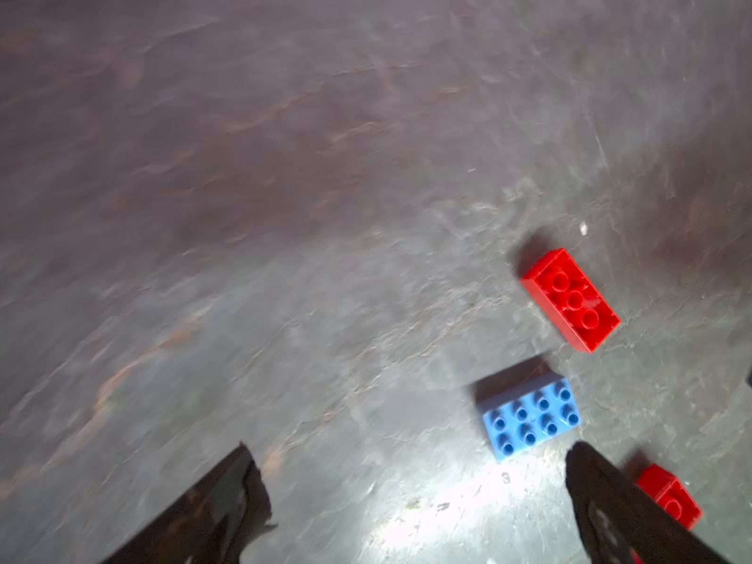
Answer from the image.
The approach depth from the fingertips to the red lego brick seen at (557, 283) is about 14 cm.
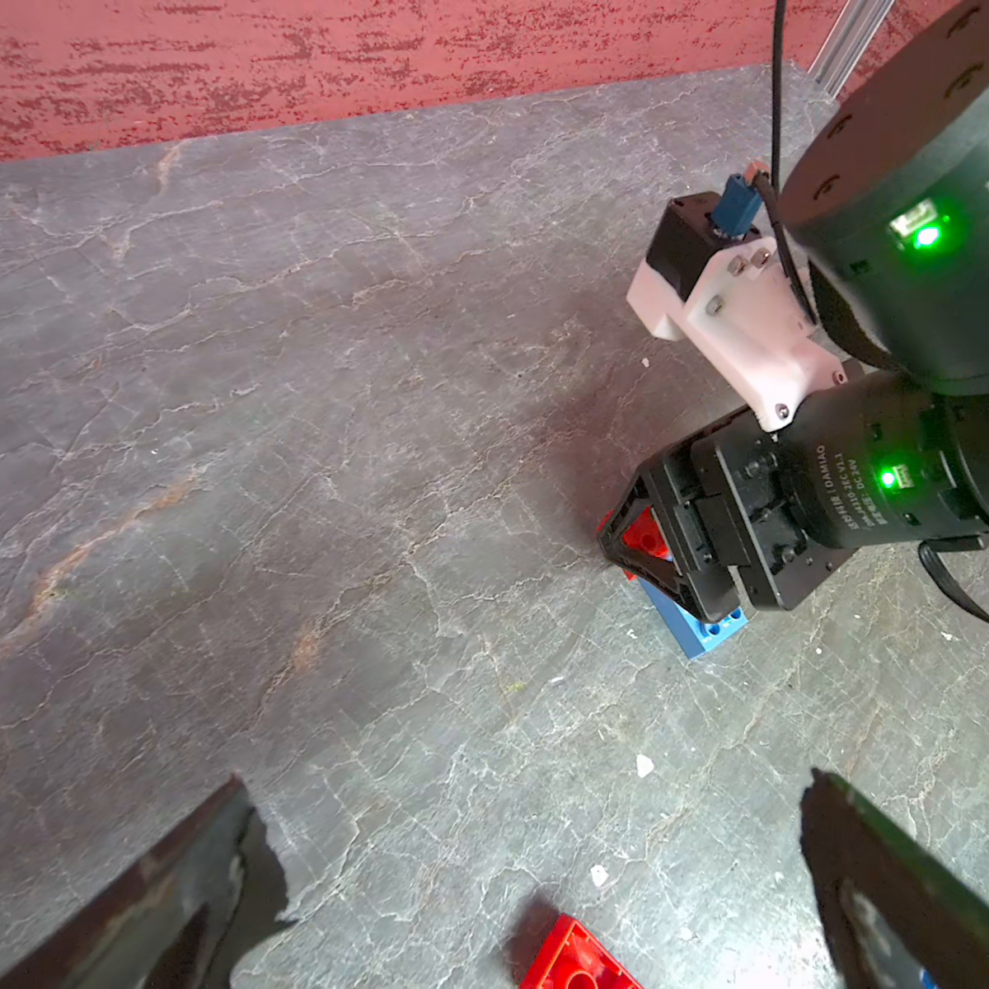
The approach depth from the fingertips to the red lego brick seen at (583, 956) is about 5 cm.
